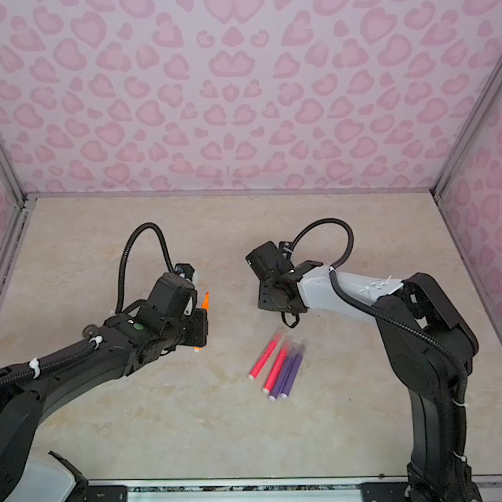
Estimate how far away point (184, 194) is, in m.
1.25
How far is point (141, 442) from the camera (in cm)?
82.4
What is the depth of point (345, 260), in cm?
73.7
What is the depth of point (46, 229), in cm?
116.5
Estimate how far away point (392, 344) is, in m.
0.56
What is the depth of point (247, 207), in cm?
120.7
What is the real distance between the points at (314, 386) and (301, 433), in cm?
9.6
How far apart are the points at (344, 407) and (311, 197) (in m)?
0.57
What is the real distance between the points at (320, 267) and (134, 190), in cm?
68.3
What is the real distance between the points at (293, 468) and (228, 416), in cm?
14.6
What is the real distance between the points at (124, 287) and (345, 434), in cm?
51.1
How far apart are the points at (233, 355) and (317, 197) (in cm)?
53.2
